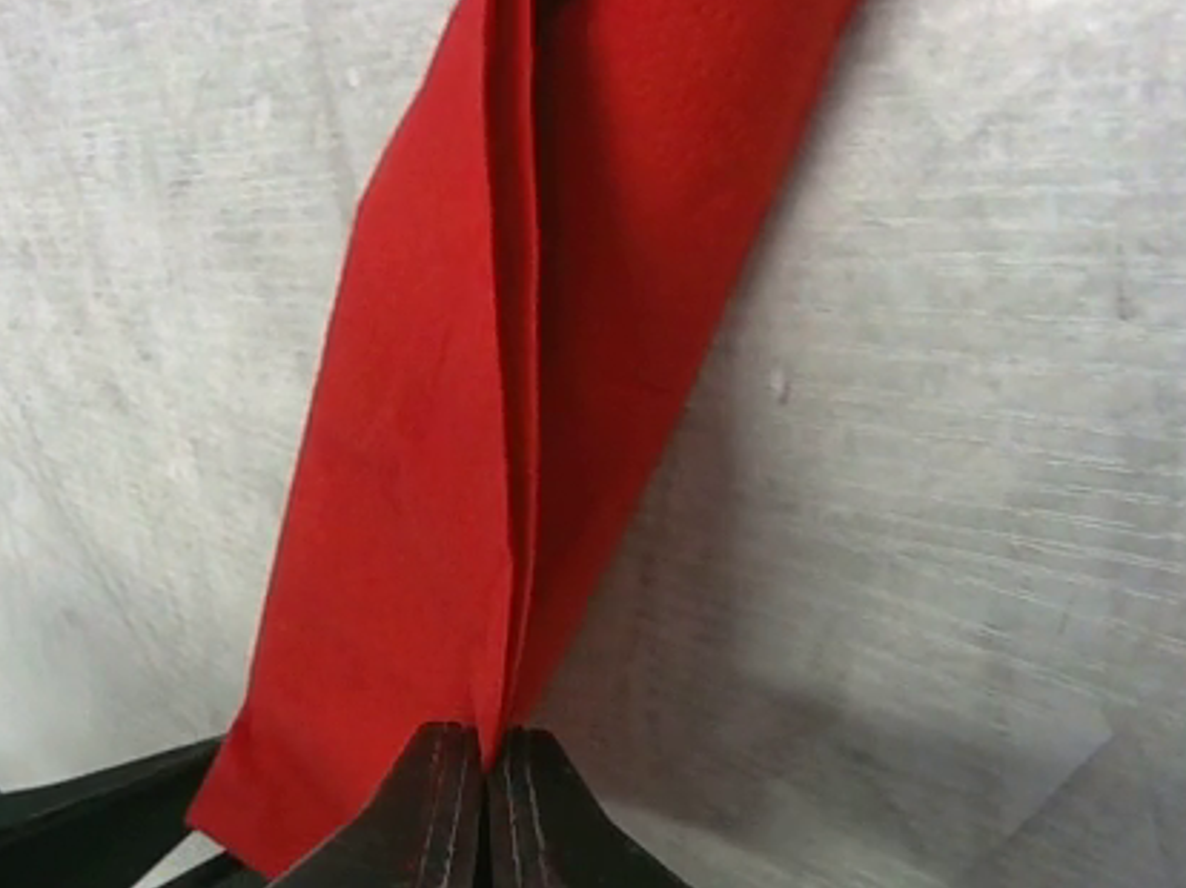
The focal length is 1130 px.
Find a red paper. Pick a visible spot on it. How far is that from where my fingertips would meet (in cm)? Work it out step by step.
Where the fingertips would meet: pixel (467, 734), depth ≈ 14.9 cm
Red paper: pixel (594, 144), depth ≈ 12.7 cm
Forward = object depth - fingertip depth = 12.7 - 14.9 = -2.2 cm
Right of the fingertips ≈ 1.5 cm
Down from the fingertips ≈ -6.9 cm
Distance = √(forward² + right² + down²) = √((-2.2)² + 1.5² + (-6.9)²) = 7.4 cm
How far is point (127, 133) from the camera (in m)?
0.231
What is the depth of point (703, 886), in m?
0.170
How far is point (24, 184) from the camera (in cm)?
27.5
